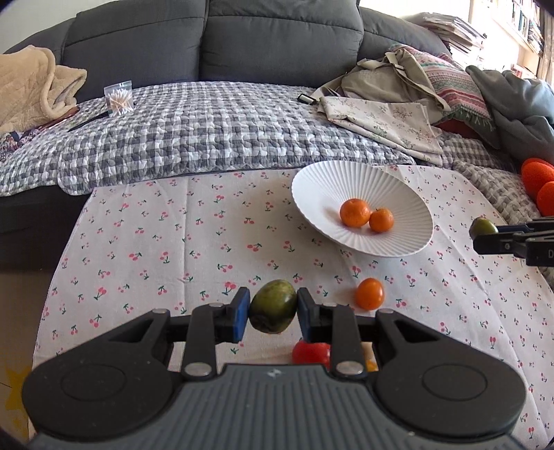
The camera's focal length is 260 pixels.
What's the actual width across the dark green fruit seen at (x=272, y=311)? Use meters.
about 0.025 metres

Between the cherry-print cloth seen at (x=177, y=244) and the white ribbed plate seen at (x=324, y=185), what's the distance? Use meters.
about 0.233 metres

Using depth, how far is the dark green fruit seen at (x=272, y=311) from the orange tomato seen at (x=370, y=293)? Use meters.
about 0.162 metres

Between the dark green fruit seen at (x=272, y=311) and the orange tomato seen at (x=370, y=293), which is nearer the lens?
the dark green fruit

